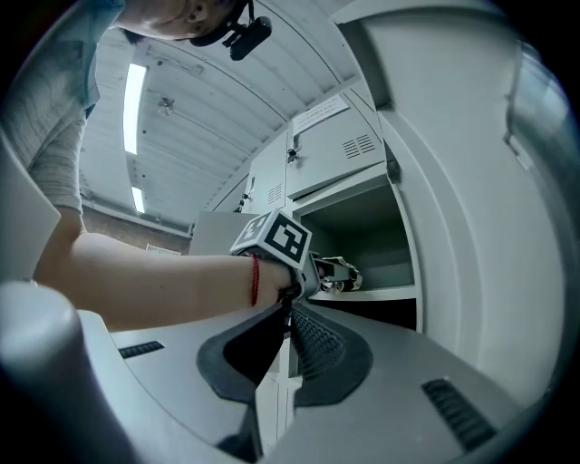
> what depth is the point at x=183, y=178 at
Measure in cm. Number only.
207
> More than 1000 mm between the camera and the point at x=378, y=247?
Nope
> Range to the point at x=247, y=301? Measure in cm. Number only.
14
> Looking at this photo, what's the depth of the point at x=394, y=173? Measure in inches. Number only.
8
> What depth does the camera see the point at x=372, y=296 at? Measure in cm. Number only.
24
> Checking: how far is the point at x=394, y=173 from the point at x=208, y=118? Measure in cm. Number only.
203
